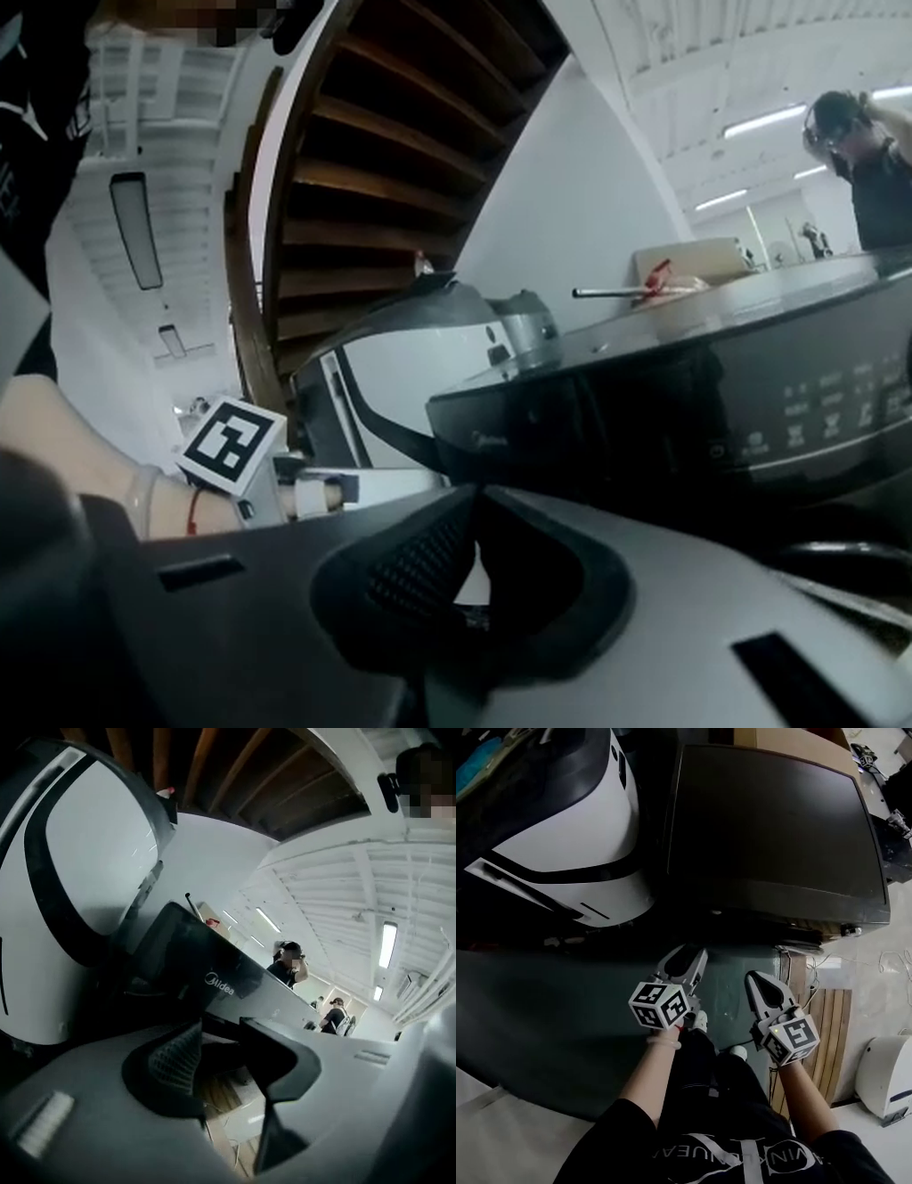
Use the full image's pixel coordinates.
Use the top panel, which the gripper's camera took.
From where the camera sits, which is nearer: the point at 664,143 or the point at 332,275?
the point at 332,275

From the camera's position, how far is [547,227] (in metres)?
1.477

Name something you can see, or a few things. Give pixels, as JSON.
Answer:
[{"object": "person", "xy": [877, 167]}]

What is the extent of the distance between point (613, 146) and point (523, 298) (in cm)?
111.4

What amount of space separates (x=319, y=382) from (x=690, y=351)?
79.7 cm

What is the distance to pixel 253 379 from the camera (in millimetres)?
1257

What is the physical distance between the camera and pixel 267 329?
130.3cm

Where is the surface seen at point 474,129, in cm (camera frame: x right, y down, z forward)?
(7.6, -135.9, 121.9)

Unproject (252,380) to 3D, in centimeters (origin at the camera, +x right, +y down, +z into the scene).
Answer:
(-108.8, 9.3, 125.1)

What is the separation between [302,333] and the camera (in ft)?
4.719

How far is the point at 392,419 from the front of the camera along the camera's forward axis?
0.610 m

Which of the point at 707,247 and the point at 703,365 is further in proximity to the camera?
the point at 707,247

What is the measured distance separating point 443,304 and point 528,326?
68.0 centimetres

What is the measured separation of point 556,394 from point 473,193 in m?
1.876

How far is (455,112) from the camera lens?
41.84 inches

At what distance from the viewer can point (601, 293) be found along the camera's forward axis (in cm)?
84.5

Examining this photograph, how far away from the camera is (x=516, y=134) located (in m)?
1.367

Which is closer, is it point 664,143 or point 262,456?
point 262,456
